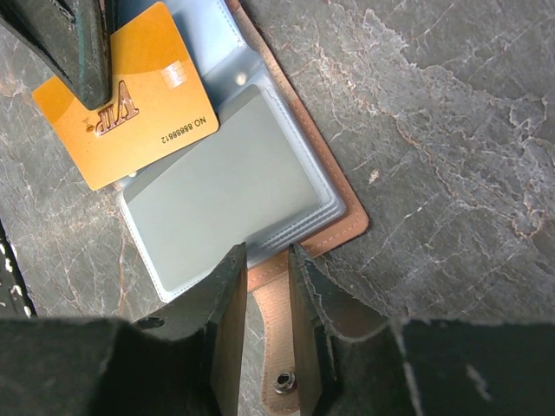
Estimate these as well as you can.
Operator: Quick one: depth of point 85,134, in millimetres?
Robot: 174 mm from the camera.
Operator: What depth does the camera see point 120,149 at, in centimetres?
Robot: It's 17.0 cm away.
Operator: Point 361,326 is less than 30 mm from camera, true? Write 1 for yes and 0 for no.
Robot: 0
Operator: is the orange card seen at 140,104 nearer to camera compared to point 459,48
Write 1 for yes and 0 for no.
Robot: 0
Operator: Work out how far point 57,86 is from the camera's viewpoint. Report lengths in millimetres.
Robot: I'd estimate 169 mm.
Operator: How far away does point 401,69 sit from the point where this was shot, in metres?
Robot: Its depth is about 0.135 m.
